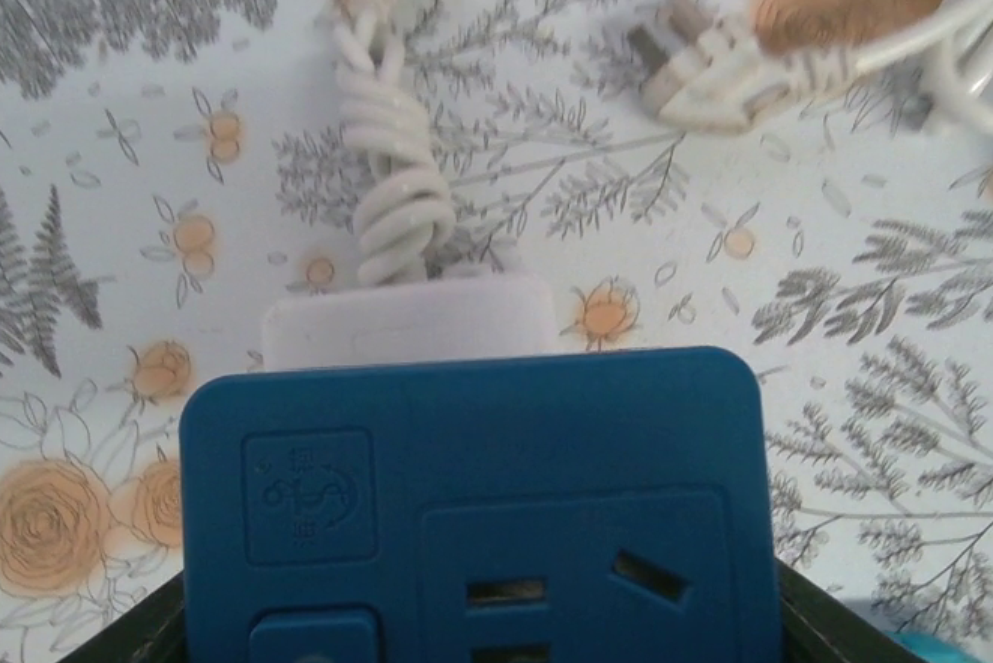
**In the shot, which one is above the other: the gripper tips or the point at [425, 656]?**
the gripper tips

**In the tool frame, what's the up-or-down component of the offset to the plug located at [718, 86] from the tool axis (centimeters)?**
up 5.6 cm

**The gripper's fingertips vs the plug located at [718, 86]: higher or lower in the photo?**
lower

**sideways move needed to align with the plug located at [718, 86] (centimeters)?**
right 6.5 cm

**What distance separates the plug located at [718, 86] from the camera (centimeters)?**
approximately 18.1 cm

